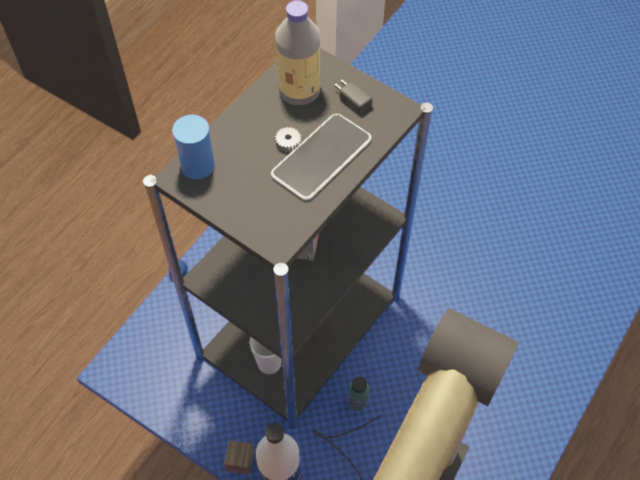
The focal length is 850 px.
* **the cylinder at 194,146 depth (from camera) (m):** 1.20
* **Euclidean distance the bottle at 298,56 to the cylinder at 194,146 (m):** 0.20
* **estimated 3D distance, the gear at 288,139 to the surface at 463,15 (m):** 1.21
